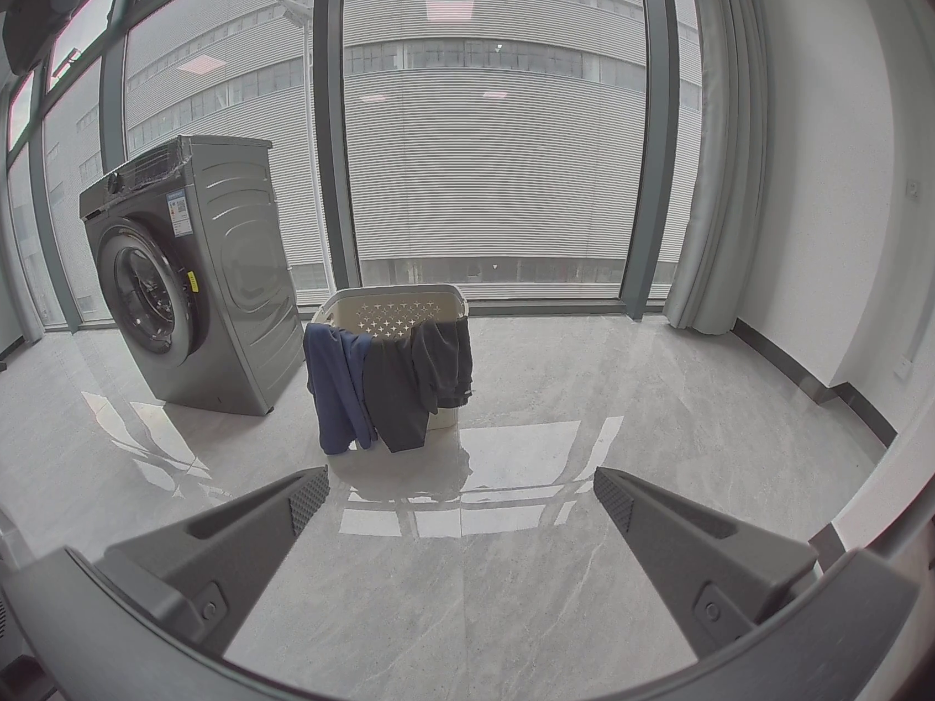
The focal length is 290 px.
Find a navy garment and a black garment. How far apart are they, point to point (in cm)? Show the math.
Navy garment: pixel (333, 354), depth ≈ 60.5 cm
Black garment: pixel (392, 395), depth ≈ 64.4 cm
Gap in the image plane ≈ 15.8 cm
Depth gap = 64.4 − 60.5 = 3.9 cm
Straight-line distance = √(gap in the image plane² + depth gap²) = √(15.8² + 3.9²) = 16.3 cm
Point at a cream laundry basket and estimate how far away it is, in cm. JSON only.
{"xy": [384, 310], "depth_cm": 86.9}
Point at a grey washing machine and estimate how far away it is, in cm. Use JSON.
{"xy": [208, 183], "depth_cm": 53.6}
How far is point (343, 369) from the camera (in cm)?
61.5
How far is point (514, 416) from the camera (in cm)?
84.8
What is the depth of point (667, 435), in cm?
73.1
